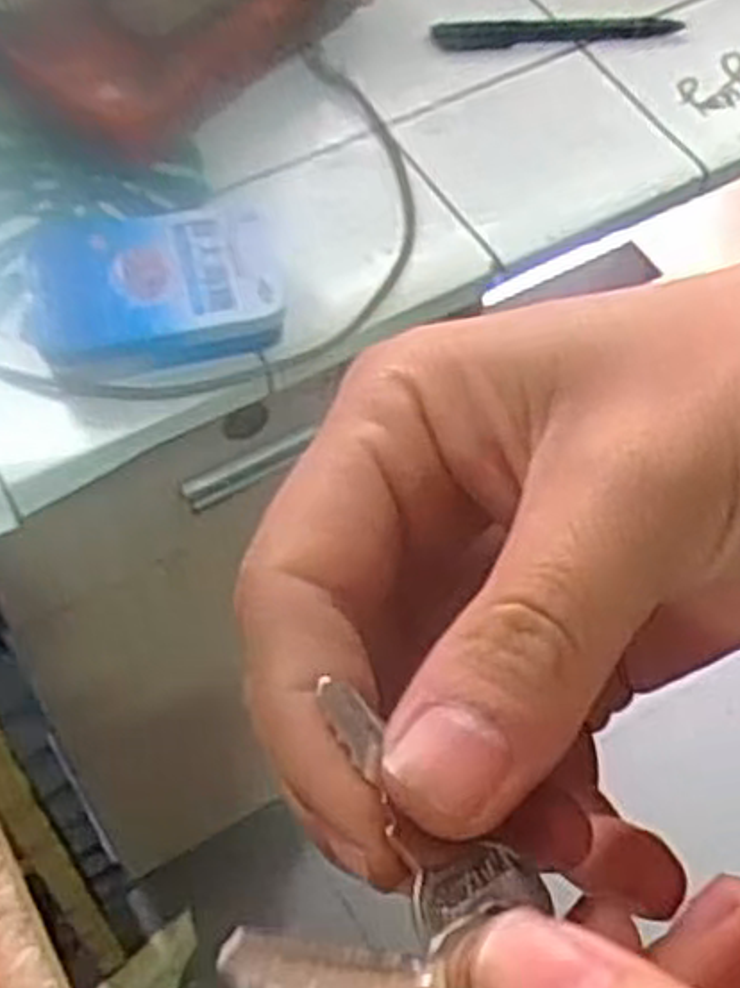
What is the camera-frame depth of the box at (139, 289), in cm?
52.2
